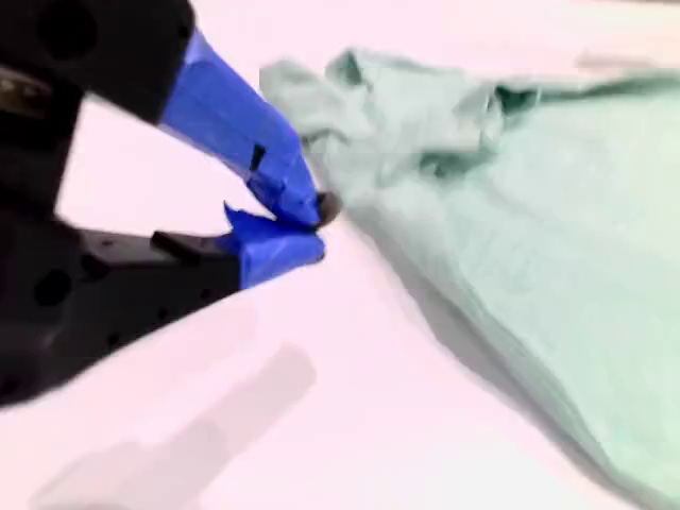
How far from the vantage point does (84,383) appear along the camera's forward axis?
15.6cm

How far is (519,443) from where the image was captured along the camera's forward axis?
13.3 cm
